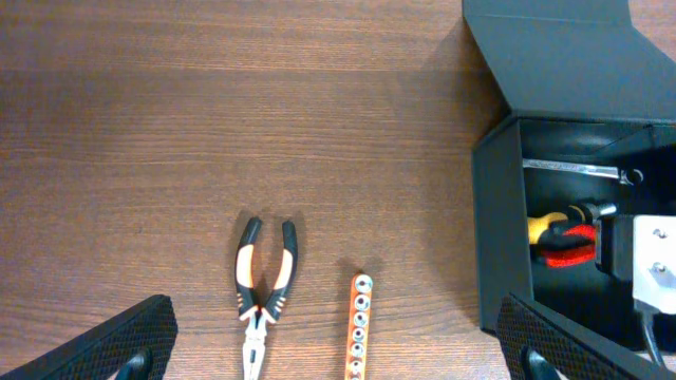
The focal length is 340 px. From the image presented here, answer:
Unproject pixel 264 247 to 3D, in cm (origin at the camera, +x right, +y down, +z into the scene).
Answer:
(-7.2, 5.5, 33.0)

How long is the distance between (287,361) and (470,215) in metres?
0.22

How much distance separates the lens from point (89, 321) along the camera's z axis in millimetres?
307

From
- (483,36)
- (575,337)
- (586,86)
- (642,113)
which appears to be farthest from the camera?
(483,36)

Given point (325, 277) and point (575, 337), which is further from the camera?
point (325, 277)

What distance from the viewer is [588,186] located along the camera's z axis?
0.36 meters

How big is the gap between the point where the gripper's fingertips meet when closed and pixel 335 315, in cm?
23.8

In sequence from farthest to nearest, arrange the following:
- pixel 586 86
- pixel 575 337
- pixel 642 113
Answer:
pixel 586 86
pixel 642 113
pixel 575 337

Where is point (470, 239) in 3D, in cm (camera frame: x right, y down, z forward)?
(13.1, 4.8, 34.1)

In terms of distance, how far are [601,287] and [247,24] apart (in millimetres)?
463

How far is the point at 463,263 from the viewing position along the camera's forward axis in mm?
335

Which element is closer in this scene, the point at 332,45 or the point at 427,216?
the point at 427,216

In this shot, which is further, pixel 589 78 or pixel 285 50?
pixel 285 50

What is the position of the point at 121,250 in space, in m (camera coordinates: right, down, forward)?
(-0.206, 0.057, 0.323)

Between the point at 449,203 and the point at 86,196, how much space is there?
361 mm

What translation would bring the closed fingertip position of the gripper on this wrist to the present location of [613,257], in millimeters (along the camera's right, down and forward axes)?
(180, 10, 127)

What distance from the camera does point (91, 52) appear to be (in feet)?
1.21

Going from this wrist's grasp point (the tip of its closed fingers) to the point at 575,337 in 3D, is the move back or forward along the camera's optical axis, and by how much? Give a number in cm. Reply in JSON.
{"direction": "back", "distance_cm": 2.9}

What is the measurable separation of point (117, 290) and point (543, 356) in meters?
0.35

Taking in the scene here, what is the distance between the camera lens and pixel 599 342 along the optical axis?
64 millimetres

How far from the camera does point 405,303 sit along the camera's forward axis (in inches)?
12.74

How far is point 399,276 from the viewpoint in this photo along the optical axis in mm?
329

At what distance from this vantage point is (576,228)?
309 mm

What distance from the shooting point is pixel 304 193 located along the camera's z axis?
13.54 inches

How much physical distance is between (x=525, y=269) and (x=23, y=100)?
0.51 metres

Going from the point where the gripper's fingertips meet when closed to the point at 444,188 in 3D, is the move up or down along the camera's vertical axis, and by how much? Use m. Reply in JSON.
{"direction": "up", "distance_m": 0.036}

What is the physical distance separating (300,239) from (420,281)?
0.12m
